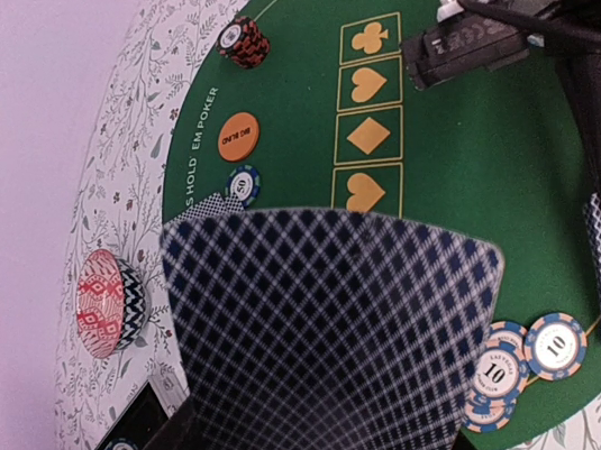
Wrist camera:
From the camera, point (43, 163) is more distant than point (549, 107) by 292 millimeters.
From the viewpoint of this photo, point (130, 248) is 433 millimeters away.
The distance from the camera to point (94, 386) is 449 millimeters.
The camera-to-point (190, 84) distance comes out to 421 millimeters.
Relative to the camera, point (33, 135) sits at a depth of 476 millimeters.
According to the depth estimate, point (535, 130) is 211 millimeters from the camera.
